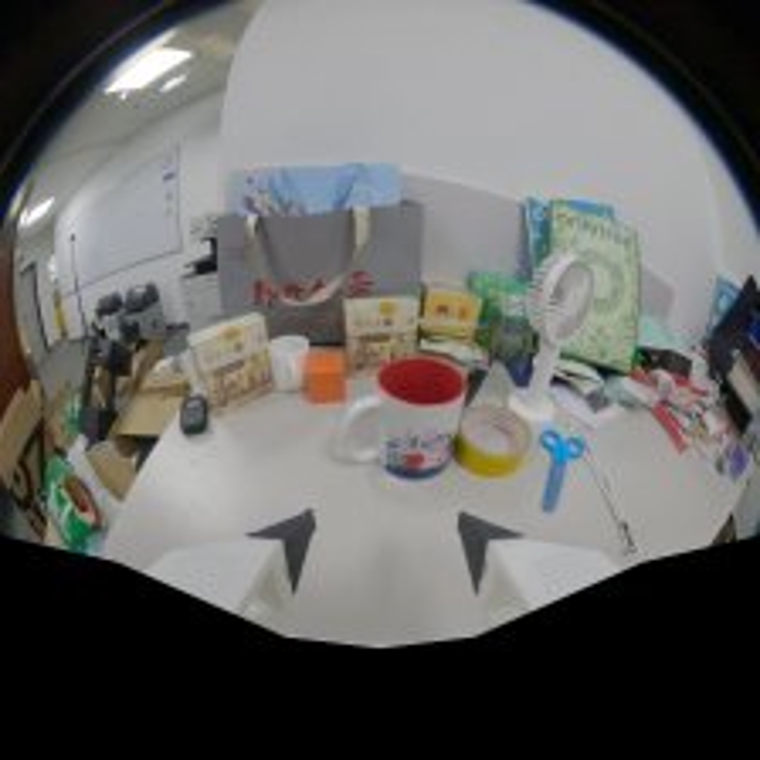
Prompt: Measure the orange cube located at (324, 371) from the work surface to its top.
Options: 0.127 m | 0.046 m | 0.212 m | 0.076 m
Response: 0.046 m

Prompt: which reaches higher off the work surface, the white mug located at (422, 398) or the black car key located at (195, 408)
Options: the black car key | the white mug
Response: the white mug

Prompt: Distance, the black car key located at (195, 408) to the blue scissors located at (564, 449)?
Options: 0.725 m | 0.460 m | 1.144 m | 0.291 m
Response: 0.460 m

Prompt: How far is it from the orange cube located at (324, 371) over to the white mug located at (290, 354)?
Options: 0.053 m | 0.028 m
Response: 0.053 m

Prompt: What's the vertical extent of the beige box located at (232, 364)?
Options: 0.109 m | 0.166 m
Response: 0.109 m

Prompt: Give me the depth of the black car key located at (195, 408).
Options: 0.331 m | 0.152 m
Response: 0.331 m

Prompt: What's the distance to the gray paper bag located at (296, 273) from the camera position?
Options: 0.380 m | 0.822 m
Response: 0.380 m

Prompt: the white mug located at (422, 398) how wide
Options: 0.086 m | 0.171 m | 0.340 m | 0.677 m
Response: 0.086 m

